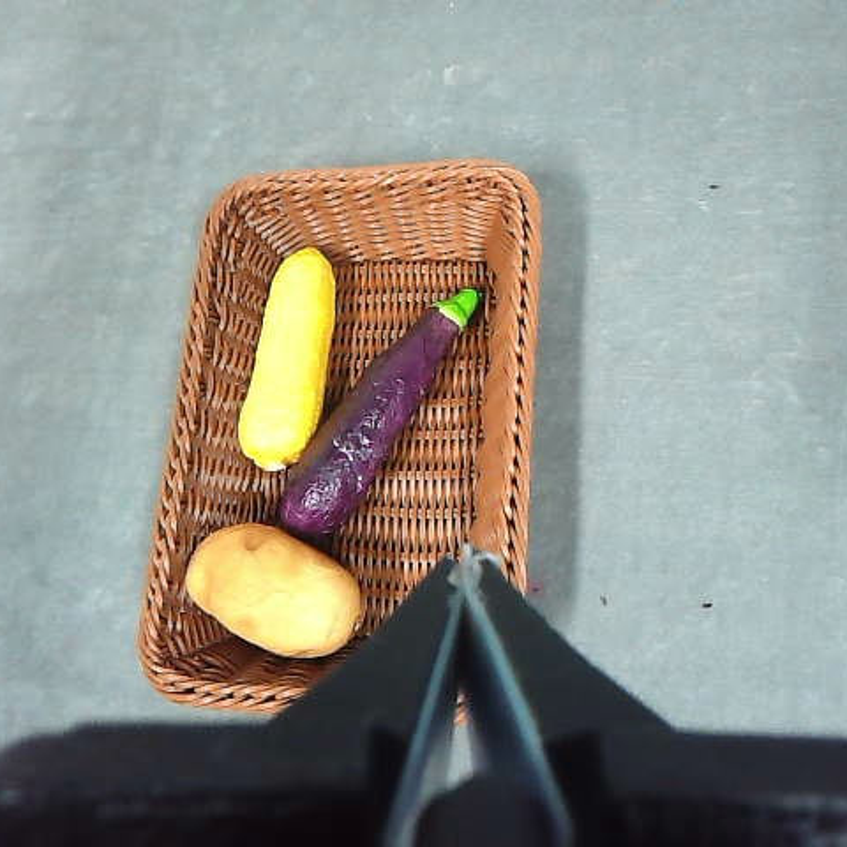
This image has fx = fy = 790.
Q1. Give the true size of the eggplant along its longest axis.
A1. About 0.149 metres.

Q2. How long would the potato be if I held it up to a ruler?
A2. About 0.090 metres.

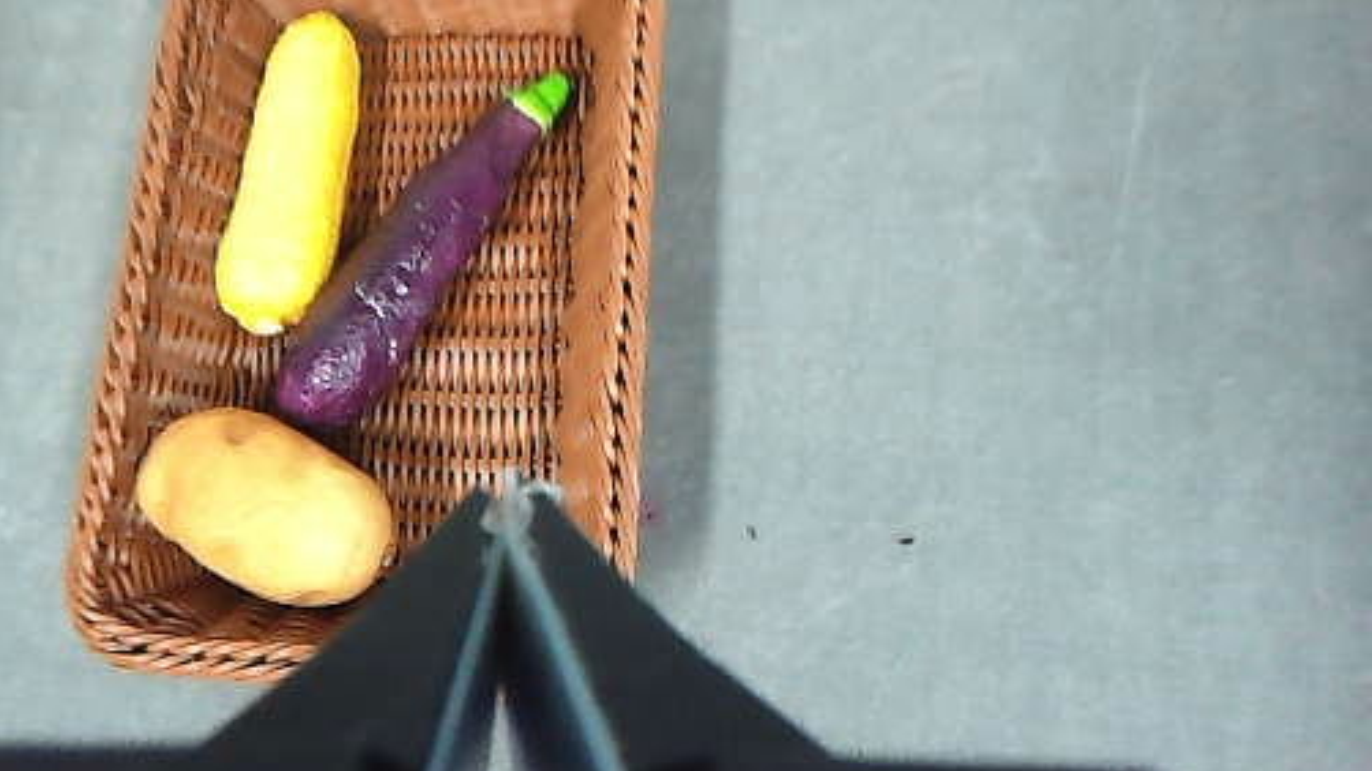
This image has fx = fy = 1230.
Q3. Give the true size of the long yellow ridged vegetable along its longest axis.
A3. About 0.130 metres.

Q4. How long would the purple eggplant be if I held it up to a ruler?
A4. About 0.147 metres.

